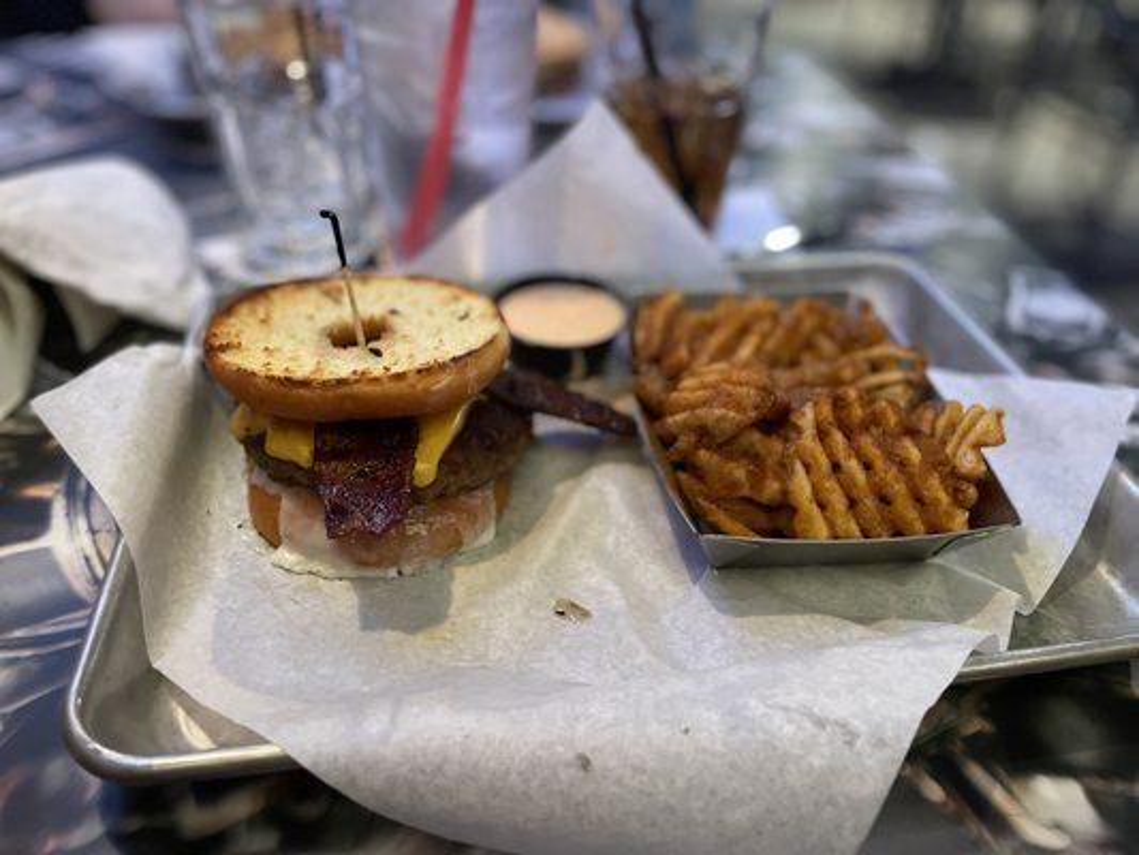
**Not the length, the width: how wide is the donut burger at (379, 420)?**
10.3 centimetres

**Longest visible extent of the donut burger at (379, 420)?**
14.7 centimetres

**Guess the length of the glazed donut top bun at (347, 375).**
10.6 centimetres

